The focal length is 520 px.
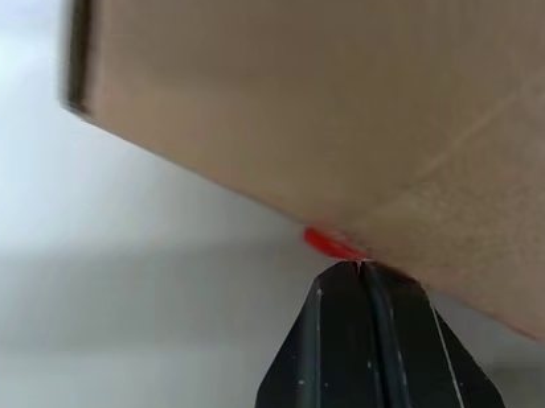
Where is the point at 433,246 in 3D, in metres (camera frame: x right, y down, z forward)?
(0.022, 0.006, 0.071)

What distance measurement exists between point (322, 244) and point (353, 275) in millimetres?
25

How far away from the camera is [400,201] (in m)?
0.068

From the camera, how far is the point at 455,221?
0.066m

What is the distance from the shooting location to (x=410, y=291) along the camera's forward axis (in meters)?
0.068

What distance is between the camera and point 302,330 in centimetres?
6.8

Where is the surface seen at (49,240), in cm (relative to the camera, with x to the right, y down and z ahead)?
(-4.1, 0.7, 10.0)

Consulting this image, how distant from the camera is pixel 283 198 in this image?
0.078 metres

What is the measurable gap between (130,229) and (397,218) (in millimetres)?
54

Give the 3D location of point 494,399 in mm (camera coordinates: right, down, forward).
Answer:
(27, 24, 59)

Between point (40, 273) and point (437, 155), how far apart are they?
0.243 feet

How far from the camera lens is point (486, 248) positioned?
0.219ft

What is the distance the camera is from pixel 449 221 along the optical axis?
0.067m

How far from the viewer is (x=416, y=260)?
0.075m

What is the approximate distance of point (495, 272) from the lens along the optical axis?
0.069 m

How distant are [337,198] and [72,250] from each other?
2.14 inches

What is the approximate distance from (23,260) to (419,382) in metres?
0.075
